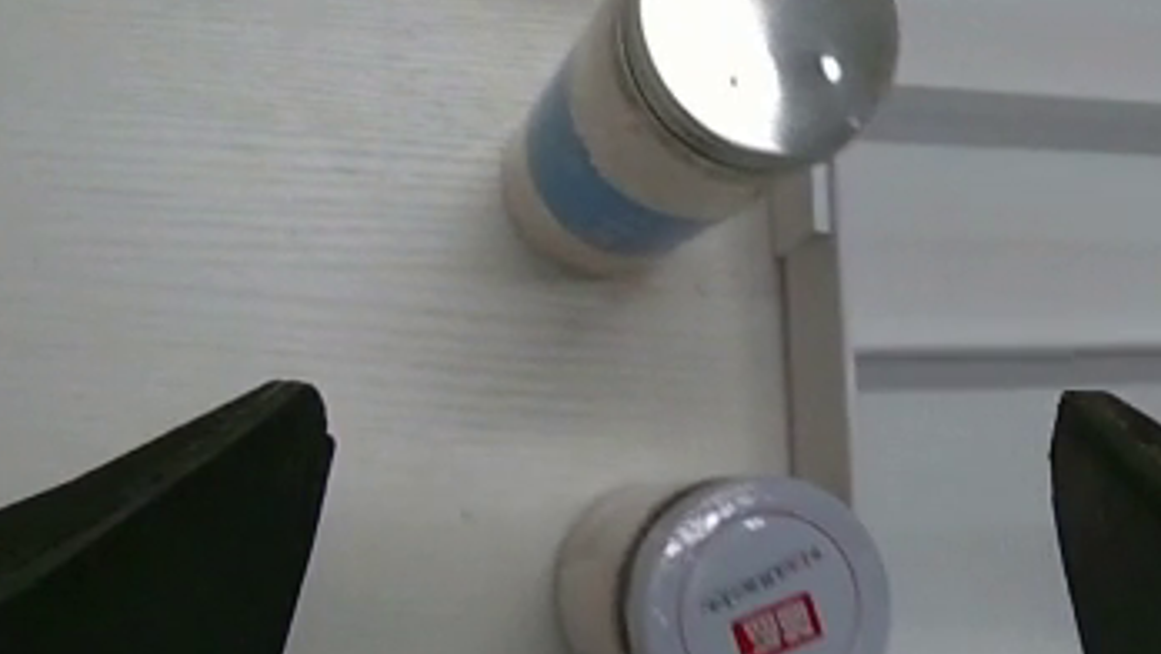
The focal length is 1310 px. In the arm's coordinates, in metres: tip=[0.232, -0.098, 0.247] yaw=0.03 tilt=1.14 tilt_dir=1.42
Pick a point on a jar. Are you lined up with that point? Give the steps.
Jar: at (722, 598)
Where the gripper would land if it went straight down: (402, 499)
Gap right in the image ≈ 0.059 m
Gap up in the image ≈ -0.025 m
Image right, in the arm's axes = (cos(yaw), sin(yaw)) = (cos(0.03), sin(0.03)) = (1.000, 0.030)
Image up, in the arm's axes = (-sin(yaw), cos(yaw)) = (-0.030, 1.000)
Move = gap right · image right + gap up · image up = 0.059 · (1.000, 0.030) + (-0.025) · (-0.030, 1.000) = (0.060, -0.023) m
Target = tip + move = (0.232, -0.098) + (0.060, -0.023) = (0.292, -0.121) m
Length of the move = √(0.060² + (-0.023)²) = 0.064 m
Lined up (within 0.02 m)? 0.064 ≥ 0.02, so no
